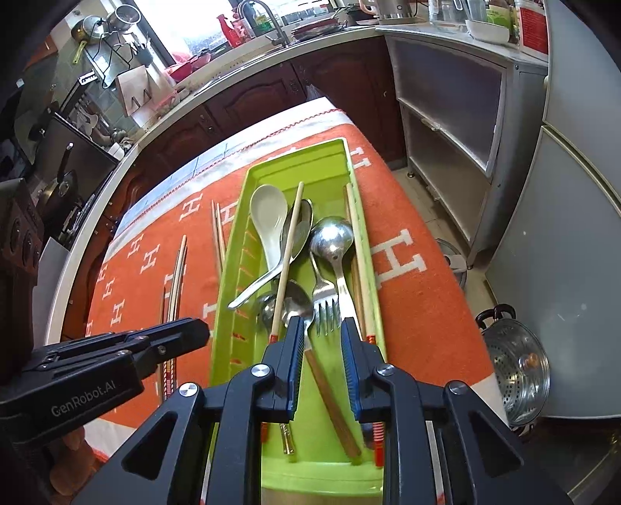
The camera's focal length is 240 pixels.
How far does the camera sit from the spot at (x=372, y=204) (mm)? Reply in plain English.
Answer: In camera coordinates, the spot at (x=372, y=204) has a depth of 232 mm.
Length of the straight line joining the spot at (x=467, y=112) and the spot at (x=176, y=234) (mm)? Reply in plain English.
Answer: Going straight from the spot at (x=467, y=112) to the spot at (x=176, y=234) covers 707 mm.
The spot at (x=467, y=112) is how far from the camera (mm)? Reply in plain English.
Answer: The spot at (x=467, y=112) lies at roughly 431 mm from the camera.
